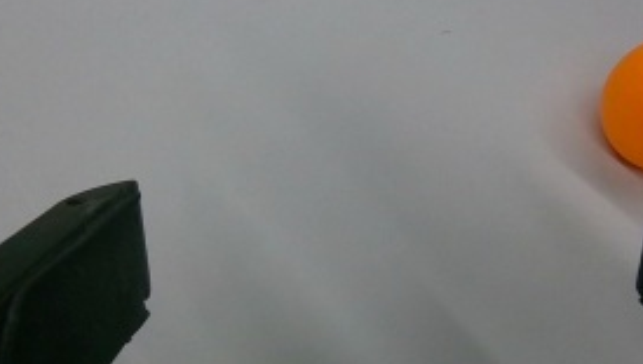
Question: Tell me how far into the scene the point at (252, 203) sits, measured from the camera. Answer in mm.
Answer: Close to 153 mm.

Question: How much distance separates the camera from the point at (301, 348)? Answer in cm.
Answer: The point at (301, 348) sits about 13.4 cm away.

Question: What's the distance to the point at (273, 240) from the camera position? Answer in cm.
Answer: Maybe 14.7 cm.

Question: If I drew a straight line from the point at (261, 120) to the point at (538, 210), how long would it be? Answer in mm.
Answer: Roughly 90 mm.

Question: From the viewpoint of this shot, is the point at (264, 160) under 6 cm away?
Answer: no

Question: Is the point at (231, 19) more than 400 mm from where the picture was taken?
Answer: no

